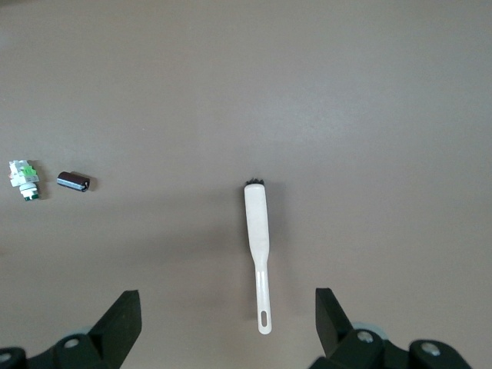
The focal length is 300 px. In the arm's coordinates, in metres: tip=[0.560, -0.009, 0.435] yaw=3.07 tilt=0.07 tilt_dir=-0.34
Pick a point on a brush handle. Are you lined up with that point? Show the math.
Brush handle: pixel (262, 272)
Where the gripper would land: (254, 198)
Error right in the picture ≈ 0.014 m
Error up in the picture ≈ -0.139 m
Picture right, in the arm's axes = (cos(yaw), sin(yaw)) = (cos(3.07), sin(3.07)) = (-0.997, 0.072)
Picture up, in the arm's axes = (-sin(yaw), cos(yaw)) = (-0.072, -0.997)
Move = error right × picture right + error up × picture up = 0.014 × (-0.997, 0.072) + (-0.139) × (-0.072, -0.997) = (-0.004, 0.140) m
New position = tip + move = (0.560, -0.009) + (-0.004, 0.140) = (0.556, 0.131) m
Distance to move = √((-0.004)² + 0.140²) = 0.140 m
Lined up (within 0.02 m)? 0.140 ≥ 0.02, so no
